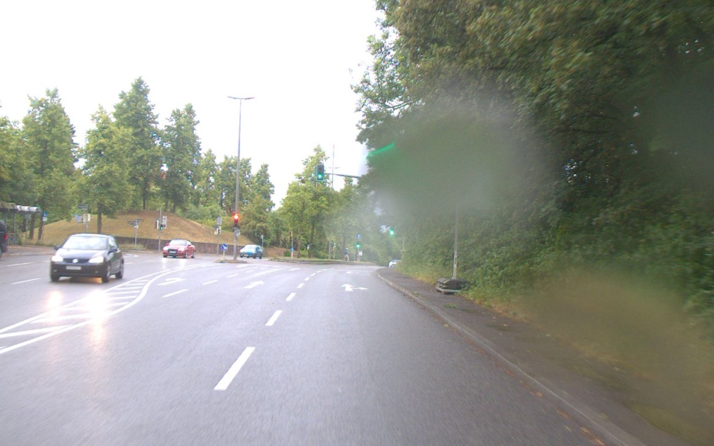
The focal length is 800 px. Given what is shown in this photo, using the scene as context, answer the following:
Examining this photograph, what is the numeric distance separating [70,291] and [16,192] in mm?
44222

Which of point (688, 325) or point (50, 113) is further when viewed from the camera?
point (50, 113)

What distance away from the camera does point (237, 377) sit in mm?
8502

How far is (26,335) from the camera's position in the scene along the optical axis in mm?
11391

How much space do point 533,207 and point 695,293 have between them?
7732 millimetres

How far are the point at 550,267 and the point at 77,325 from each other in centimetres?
883

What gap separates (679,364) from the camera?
789cm

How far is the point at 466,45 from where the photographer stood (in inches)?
449

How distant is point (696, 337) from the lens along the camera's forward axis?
8549 millimetres

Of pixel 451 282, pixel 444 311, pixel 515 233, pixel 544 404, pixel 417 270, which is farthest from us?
pixel 417 270

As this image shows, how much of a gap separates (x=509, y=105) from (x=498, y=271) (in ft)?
20.3

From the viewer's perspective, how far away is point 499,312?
16.1m

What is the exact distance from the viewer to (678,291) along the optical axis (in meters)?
10.4

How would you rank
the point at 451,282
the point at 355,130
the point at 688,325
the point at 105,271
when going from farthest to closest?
the point at 355,130 > the point at 105,271 > the point at 451,282 > the point at 688,325

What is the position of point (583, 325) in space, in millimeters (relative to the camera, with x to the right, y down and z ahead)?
(3250, 1394, 11457)

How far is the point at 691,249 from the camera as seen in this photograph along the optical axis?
11.0 meters

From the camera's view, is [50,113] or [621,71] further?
[50,113]

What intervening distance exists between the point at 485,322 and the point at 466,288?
850cm

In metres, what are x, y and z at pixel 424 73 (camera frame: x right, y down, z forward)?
(1.45, -3.05, 17.16)

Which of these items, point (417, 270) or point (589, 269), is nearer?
point (589, 269)

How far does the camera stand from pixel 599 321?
414 inches

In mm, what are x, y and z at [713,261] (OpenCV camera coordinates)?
(4684, 489, 10523)

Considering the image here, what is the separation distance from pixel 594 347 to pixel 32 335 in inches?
308
